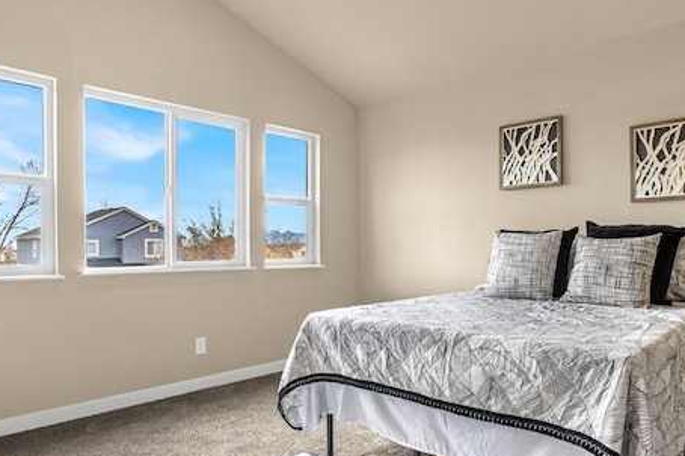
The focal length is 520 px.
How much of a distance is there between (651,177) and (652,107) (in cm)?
44

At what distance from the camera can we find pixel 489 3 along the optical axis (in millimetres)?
3342

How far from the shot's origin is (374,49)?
414 cm

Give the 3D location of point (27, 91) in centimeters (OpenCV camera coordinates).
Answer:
(-183, -80, 325)

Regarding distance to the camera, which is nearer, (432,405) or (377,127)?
(432,405)

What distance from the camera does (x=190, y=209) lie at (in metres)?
3.98

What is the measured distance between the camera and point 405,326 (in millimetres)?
2092

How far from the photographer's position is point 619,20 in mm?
3135

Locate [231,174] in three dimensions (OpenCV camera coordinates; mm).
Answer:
(-862, -419, 4192)

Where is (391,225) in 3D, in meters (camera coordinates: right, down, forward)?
(0.46, -0.02, 4.73)

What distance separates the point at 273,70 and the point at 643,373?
3707 mm

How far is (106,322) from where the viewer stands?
344 centimetres

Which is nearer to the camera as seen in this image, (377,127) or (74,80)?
(74,80)

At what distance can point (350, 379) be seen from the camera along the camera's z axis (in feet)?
7.42

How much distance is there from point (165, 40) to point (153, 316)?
75.4 inches

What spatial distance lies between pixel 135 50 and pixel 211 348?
2.14 metres

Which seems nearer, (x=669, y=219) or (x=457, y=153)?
(x=669, y=219)

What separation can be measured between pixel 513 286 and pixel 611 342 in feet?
4.45

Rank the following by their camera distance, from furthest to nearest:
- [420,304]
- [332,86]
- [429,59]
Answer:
[332,86]
[429,59]
[420,304]

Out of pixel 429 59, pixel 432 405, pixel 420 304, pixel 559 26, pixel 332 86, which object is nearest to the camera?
pixel 432 405

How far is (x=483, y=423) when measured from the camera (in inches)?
70.9

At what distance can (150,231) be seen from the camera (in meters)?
3.77

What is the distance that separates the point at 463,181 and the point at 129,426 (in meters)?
2.91
